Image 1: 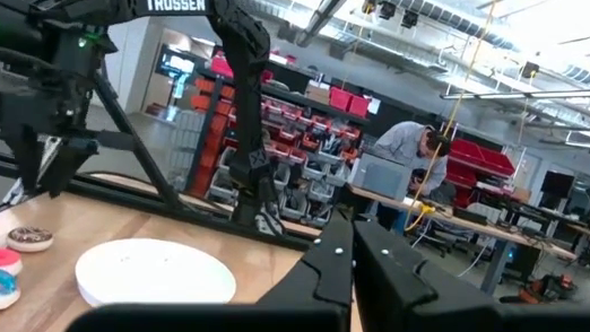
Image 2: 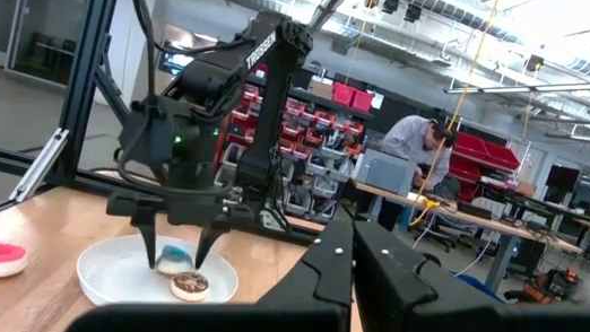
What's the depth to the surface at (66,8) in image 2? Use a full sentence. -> The surface at (66,8) in image 2 lies at roughly 4.67 m from the camera.
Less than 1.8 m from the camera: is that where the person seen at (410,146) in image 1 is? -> No
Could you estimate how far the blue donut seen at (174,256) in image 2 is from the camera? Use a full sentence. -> The blue donut seen at (174,256) in image 2 has a depth from the camera of 0.53 m.
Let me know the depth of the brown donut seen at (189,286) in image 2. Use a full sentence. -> The estimated depth of the brown donut seen at (189,286) in image 2 from the camera is 0.47 m.
